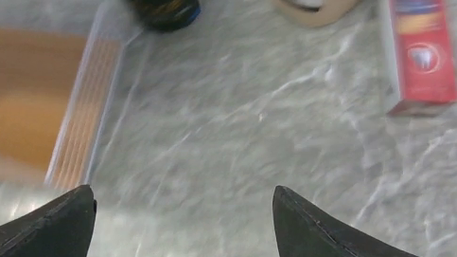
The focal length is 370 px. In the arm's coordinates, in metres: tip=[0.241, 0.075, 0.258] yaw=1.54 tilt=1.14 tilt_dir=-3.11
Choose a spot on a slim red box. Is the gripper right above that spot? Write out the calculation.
Slim red box: pixel (420, 87)
Spot straight below the gripper: (226, 229)
Offset right in the image ≈ 0.196 m
Offset up in the image ≈ 0.134 m
Image right, in the arm's axes = (cos(yaw), sin(yaw)) = (cos(1.54), sin(1.54)) = (0.031, 1.000)
Image up, in the arm's axes = (-sin(yaw), cos(yaw)) = (-1.000, 0.031)
Move = offset right * image right + offset up * image up = 0.196 * (0.031, 1.000) + 0.134 * (-1.000, 0.031) = (-0.128, 0.200) m
Target = tip + move = (0.241, 0.075) + (-0.128, 0.200) = (0.113, 0.275) m
Distance to move = sqrt((-0.128)^2 + 0.200^2) = 0.237 m
Lined up (within 0.02 m)? 0.237 >= 0.02, so no
